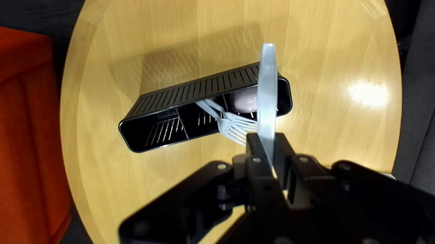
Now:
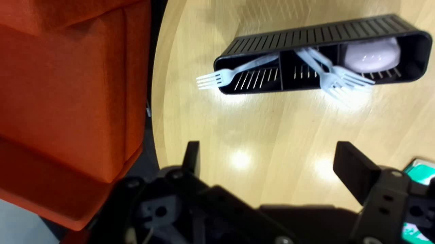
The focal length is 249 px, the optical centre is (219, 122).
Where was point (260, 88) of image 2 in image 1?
[170, 140]
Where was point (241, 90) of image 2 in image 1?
[152, 144]
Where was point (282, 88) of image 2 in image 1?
[187, 137]
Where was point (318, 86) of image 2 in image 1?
[218, 131]
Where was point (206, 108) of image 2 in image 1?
[126, 164]
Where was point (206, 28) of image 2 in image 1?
[109, 91]
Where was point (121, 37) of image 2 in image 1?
[21, 106]
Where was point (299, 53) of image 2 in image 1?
[198, 102]
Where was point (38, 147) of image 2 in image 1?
out of view
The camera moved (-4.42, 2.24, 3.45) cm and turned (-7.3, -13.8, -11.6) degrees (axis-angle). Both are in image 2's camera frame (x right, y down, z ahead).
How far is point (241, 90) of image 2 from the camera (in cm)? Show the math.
In image 1: (152, 144)
Lens distortion: small
Without the rotation = (152, 144) rotated by (7.3, 13.8, 11.6) degrees = (213, 105)
Parallax in x = 213 − 241 = -28 px
Pixels from centre = 213 − 219 = -6 px
Depth = (focal length × move right − pixels from centre × move ahead) ÷ parallax = (249 × (-4.42) − (-6) × 3.45) ÷ (-28) = (-1100.58 − (-20.7)) ÷ (-28) = -1079.88 ÷ (-28) = 38.6 cm
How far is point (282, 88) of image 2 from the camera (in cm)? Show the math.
In image 1: (187, 137)
Lens distortion: small
Without the rotation = (187, 137) rotated by (7.3, 13.8, 11.6) degrees = (248, 105)
Parallax in x = 248 − 282 = -34 px
Pixels from centre = 248 − 219 = 29 px
Depth = (focal length × move right − pixels from centre × move ahead) ÷ parallax = (249 × (-4.42) − 29 × 3.45) ÷ (-34) = (-1100.58 − 100.05) ÷ (-34) = -1200.63 ÷ (-34) = 35.3 cm
